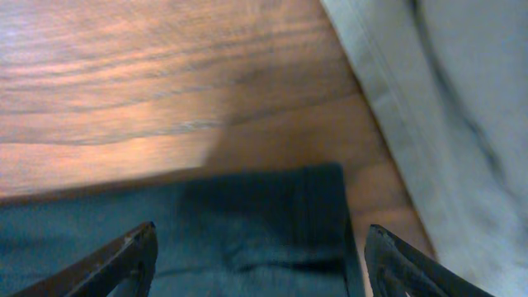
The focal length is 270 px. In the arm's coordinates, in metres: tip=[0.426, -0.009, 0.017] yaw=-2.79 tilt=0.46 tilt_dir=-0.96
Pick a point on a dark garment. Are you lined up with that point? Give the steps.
Dark garment: at (256, 239)
Where the gripper would land: (267, 228)
Error right in the picture ~ -0.005 m
Error up in the picture ~ -0.005 m
Picture right, in the arm's axes = (cos(yaw), sin(yaw)) = (cos(-2.79), sin(-2.79)) = (-0.939, -0.344)
Picture up, in the arm's axes = (-sin(yaw), cos(yaw)) = (0.344, -0.939)
Move = error right * picture right + error up * picture up = -0.005 * (-0.939, -0.344) + (-0.005) * (0.344, -0.939) = (0.003, 0.006) m
Goal = tip + move = (0.426, -0.009) + (0.003, 0.006) = (0.429, -0.003) m
Length of the move = sqrt(0.003**2 + 0.006**2) = 0.007 m
Lined up (within 0.02 m)? 0.007 < 0.02, so yes
